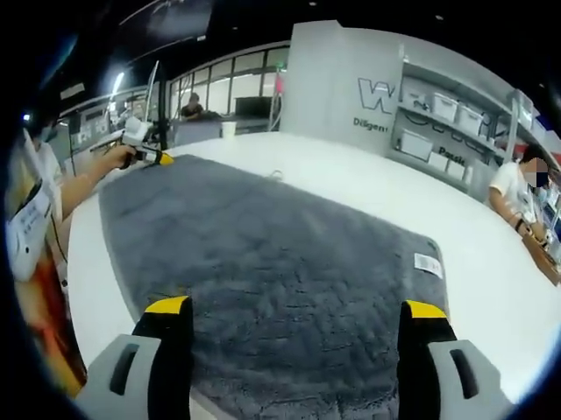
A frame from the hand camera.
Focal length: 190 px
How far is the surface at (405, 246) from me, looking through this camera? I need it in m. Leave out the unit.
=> 0.233
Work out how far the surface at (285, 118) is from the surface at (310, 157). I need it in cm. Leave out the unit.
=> 242.9
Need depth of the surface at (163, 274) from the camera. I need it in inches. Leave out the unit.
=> 5.9
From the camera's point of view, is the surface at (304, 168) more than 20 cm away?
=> Yes.
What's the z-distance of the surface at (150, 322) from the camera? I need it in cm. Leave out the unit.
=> 6.3
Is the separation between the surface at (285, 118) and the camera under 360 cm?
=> Yes.
